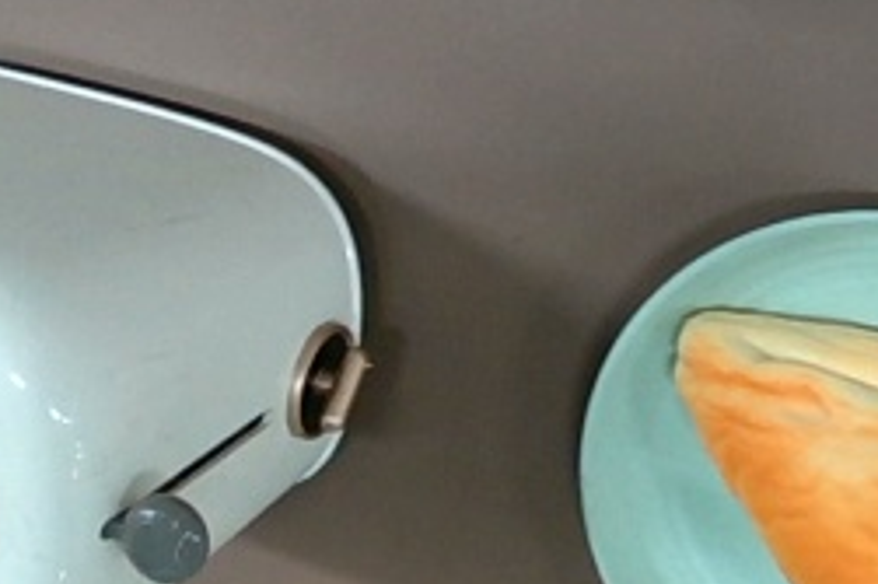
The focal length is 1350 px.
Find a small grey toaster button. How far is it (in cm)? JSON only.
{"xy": [159, 536], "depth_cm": 34.6}
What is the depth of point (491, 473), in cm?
48.6
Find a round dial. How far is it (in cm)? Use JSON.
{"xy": [323, 379], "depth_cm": 44.6}
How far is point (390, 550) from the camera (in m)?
0.508
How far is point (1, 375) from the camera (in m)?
0.336
